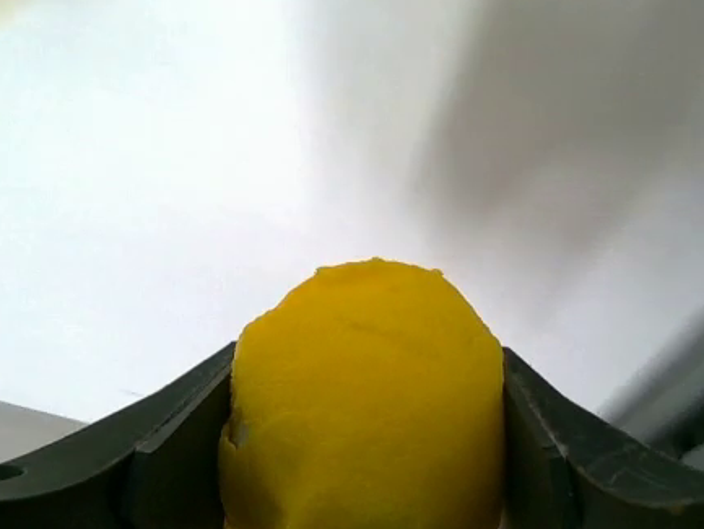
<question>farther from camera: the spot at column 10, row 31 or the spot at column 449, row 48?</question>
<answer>spot at column 10, row 31</answer>
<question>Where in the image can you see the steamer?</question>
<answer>Steamer not found.</answer>
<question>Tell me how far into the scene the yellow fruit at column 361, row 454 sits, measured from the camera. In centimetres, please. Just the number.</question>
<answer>10.0</answer>
